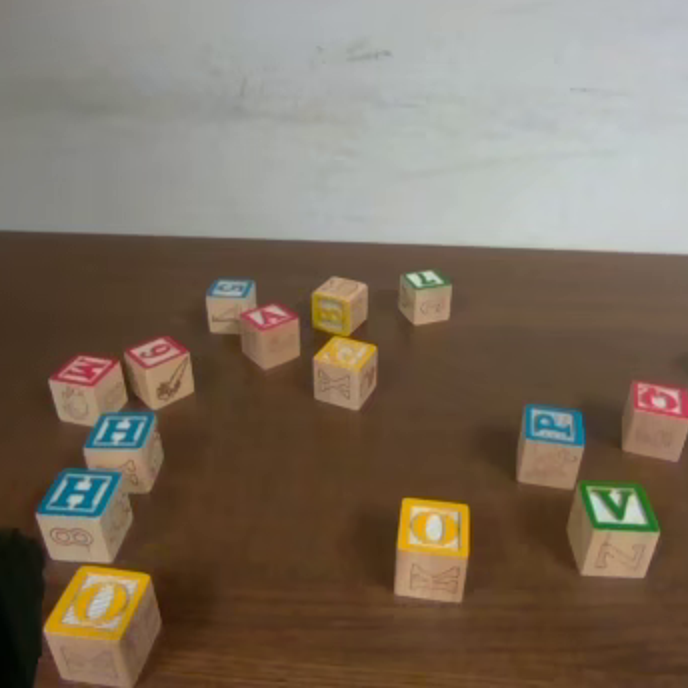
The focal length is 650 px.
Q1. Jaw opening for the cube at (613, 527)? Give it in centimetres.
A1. 4.0 cm

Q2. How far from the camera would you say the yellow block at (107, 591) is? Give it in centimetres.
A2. 25.6 cm

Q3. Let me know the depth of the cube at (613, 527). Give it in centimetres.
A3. 28.8 cm

